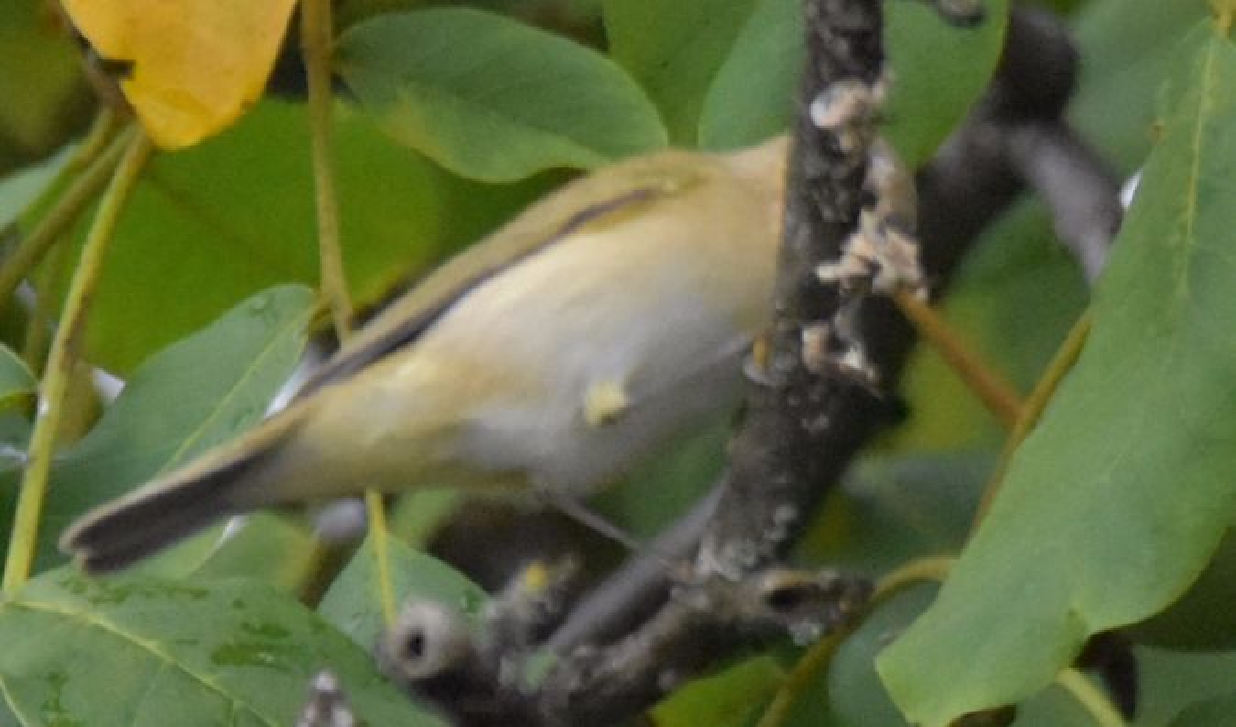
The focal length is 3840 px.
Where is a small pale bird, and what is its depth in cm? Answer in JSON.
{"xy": [511, 358], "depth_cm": 48.9}
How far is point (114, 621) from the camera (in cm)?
41.3
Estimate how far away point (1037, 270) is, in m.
0.532
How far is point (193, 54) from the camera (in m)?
0.447
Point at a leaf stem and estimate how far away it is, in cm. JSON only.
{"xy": [1037, 407], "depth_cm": 41.2}
